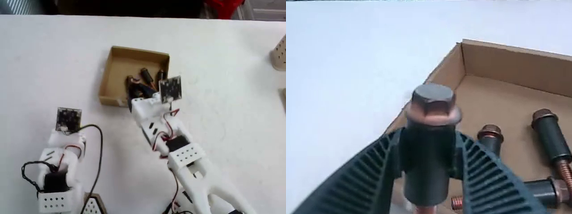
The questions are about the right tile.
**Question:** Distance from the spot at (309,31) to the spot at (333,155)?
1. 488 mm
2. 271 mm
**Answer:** 2.

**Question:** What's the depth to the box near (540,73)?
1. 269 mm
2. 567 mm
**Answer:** 1.

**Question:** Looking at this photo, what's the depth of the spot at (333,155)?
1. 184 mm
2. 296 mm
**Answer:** 2.

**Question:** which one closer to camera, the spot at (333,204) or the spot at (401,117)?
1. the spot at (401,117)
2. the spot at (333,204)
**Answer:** 2.

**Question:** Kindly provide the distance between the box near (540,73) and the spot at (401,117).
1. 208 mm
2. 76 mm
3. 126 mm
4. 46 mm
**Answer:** 3.

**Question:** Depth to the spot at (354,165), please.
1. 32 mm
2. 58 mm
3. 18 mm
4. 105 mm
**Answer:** 4.

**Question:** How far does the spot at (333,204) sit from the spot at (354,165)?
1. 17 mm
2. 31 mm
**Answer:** 1.

